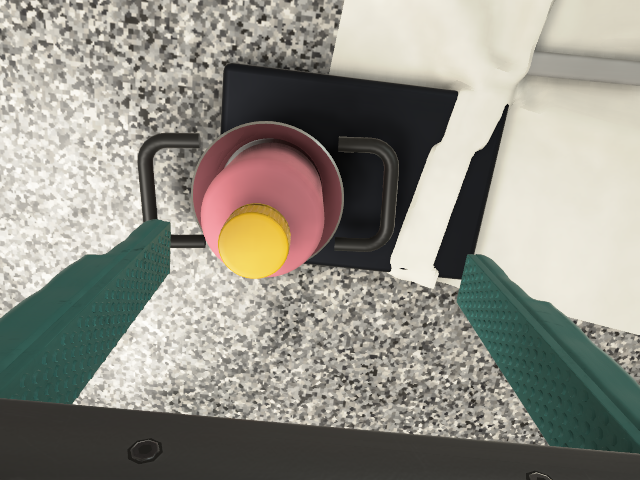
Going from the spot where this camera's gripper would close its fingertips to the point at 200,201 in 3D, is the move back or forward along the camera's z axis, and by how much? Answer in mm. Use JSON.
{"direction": "forward", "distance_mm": 105}

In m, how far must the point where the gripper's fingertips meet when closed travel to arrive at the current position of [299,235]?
0.046

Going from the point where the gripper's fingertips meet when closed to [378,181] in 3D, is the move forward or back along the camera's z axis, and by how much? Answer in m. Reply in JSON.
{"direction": "forward", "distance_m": 0.133}

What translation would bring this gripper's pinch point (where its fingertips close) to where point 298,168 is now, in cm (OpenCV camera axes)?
(-1.1, -5.0, 5.4)

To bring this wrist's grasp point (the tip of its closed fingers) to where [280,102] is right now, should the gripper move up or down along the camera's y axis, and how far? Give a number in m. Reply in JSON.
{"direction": "up", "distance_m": 0.104}

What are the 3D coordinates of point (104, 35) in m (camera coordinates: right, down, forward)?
(-0.148, -0.141, 0.323)

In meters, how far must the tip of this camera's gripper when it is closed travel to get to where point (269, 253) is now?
0.029

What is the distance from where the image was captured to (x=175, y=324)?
39.5 cm

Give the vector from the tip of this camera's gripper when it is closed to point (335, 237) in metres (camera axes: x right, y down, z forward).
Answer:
(0.012, -0.012, 0.125)

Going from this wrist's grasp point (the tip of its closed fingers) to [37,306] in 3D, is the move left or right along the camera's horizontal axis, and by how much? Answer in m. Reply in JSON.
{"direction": "left", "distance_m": 0.072}

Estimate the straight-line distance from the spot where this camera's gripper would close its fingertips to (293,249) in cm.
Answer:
4.7

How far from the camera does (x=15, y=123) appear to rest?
34.1 cm

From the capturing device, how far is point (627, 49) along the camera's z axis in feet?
1.084

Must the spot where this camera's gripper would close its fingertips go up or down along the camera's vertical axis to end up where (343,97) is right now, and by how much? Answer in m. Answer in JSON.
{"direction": "up", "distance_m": 0.108}

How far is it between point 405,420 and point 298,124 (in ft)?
0.925

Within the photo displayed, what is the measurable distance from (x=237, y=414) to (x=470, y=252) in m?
0.249

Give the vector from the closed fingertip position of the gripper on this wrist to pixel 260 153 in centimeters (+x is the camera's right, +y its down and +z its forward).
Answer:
(-3.4, -6.0, 6.3)

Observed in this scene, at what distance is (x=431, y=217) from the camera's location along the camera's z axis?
350mm

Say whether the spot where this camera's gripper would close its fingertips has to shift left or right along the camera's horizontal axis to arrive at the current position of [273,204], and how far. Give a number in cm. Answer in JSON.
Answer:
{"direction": "left", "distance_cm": 2.3}

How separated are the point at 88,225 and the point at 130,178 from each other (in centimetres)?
5.2
